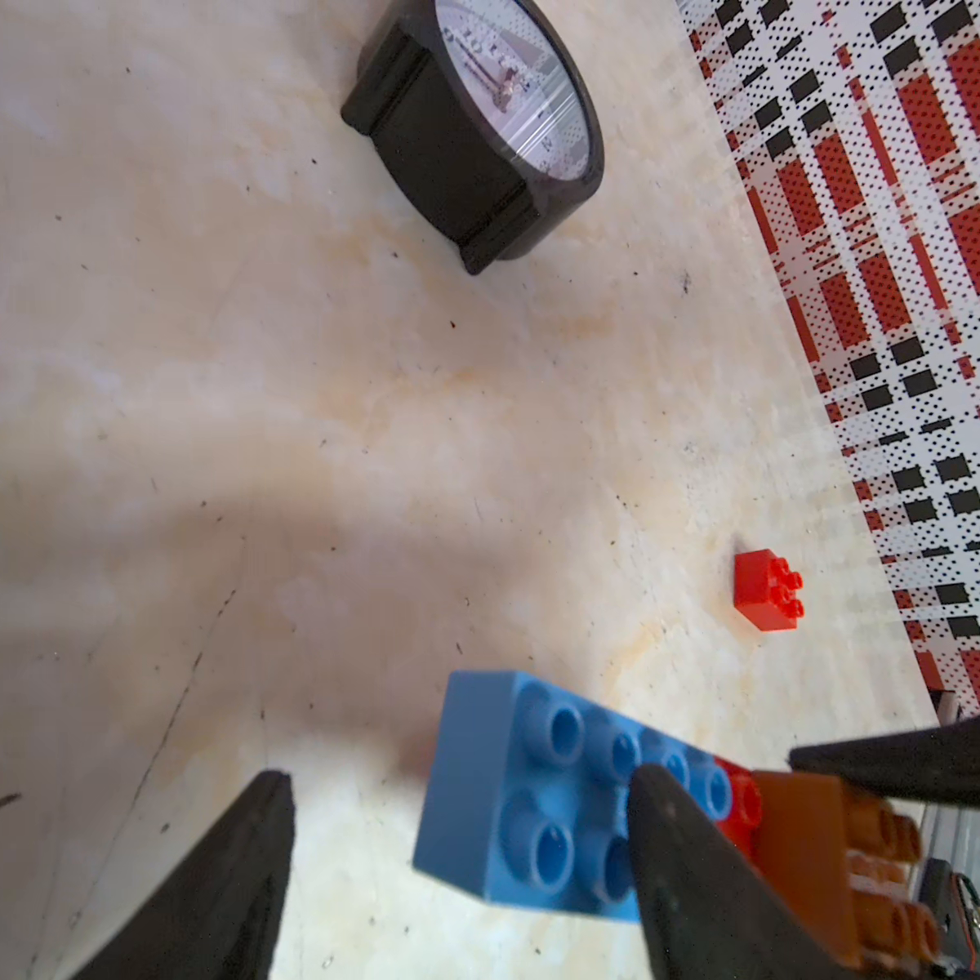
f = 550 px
Operator: Dragging both straight at the camera, does the black clock reach it after the blue block at column 521, row 839?
Robot: Yes
Operator: If you ran a tape measure from the lens to each object, which of the blue block at column 521, row 839 or the black clock would give the smaller reading?
Robot: The blue block
